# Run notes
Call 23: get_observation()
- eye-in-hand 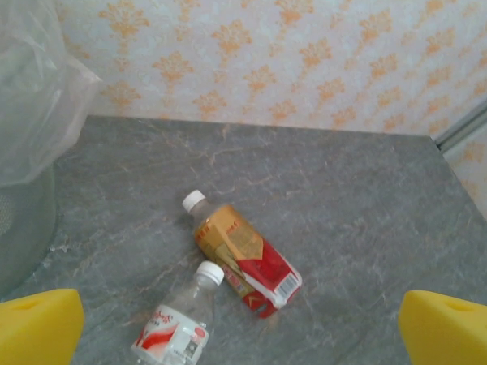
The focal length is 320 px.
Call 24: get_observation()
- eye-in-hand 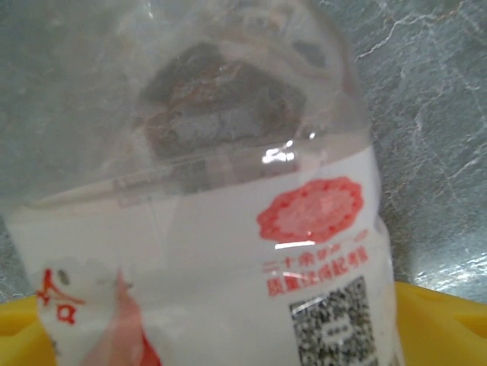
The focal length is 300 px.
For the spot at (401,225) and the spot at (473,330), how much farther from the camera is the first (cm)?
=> 2.3 cm.
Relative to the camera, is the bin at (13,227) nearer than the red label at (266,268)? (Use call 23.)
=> Yes.
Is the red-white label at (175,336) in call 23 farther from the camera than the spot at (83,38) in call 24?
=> Yes.
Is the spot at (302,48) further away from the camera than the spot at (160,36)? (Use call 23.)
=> Yes.
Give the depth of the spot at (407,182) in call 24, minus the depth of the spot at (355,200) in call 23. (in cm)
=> -49.6 cm.
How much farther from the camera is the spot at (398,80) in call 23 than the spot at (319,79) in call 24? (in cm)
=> 51.6 cm.
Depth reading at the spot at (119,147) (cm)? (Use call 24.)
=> 9.7 cm.
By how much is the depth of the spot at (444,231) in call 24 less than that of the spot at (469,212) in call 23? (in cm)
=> 59.5 cm.
